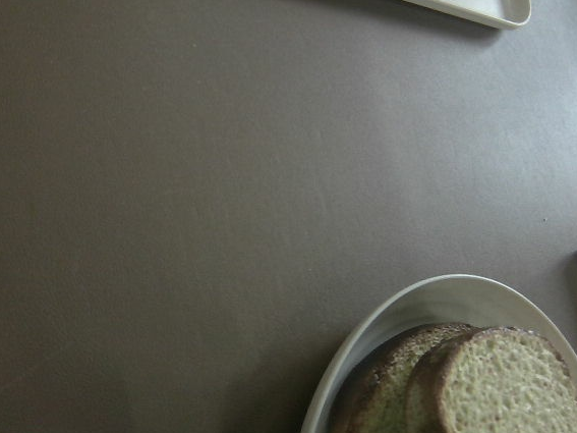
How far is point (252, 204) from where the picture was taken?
21.0cm

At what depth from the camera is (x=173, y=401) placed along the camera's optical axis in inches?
6.82

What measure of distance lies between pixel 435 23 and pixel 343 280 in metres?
0.194

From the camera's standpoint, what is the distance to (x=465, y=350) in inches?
7.16

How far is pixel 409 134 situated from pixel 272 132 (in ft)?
0.300

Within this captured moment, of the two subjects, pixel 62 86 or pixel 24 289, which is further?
pixel 62 86

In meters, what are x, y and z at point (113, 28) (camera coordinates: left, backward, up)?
(0.073, -0.197, 0.079)

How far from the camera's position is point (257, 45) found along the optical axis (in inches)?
9.19

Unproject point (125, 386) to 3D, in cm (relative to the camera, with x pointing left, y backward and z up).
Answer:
(5.7, -16.6, -6.0)

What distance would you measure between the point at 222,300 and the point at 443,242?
0.446ft

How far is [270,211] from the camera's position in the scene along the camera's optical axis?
0.214 meters

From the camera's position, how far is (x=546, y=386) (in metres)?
0.201

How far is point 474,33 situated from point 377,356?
248 millimetres

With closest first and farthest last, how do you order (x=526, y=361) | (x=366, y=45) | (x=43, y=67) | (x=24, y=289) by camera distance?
(x=24, y=289) → (x=43, y=67) → (x=526, y=361) → (x=366, y=45)

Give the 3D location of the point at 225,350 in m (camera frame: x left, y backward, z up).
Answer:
(0.025, -0.187, -0.053)

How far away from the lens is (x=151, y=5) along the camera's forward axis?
20.9 centimetres

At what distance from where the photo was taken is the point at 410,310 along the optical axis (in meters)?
0.221

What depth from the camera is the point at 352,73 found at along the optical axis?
0.858 feet

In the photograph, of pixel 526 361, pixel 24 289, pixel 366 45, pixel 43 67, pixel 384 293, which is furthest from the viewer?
pixel 366 45

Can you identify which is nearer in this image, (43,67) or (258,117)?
(43,67)

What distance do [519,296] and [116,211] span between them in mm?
199

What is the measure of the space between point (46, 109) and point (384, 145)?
0.544 feet
